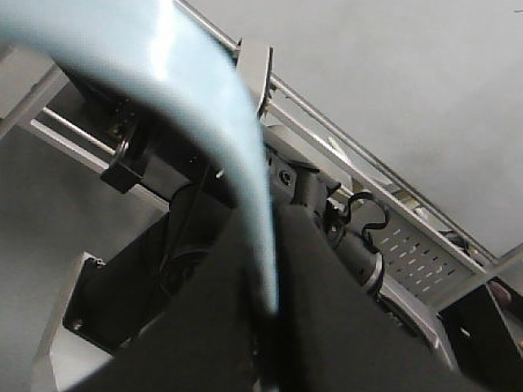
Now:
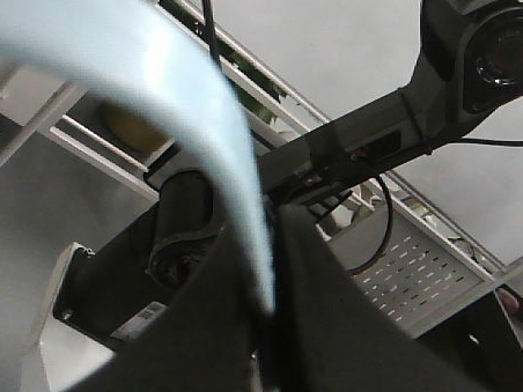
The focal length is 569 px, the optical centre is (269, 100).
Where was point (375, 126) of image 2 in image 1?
moved
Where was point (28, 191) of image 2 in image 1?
[12, 187]
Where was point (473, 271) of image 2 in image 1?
[464, 264]
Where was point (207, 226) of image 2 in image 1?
moved
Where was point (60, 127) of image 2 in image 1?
[41, 120]
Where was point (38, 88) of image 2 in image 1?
[21, 82]
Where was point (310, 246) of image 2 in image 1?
on the gripper
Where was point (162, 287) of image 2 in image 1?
moved
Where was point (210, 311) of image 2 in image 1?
on the gripper
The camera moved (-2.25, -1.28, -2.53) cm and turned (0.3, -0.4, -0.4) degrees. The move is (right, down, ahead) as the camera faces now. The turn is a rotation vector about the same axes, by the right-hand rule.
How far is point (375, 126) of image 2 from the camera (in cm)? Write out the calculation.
Same point in image 1: it moved, so can't triangulate
Estimated depth ≈ 47.4 cm
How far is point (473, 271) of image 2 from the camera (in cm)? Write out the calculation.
Same point in image 1: (464, 264)
Lens distortion: small
Without the rotation = (464, 264) rotated by (-0.3, 0.4, 0.4) degrees = (468, 269)
Parallax in x = 468 - 473 = -5 px, too small to triangulate
Estimated depth ≈ 157.0 cm
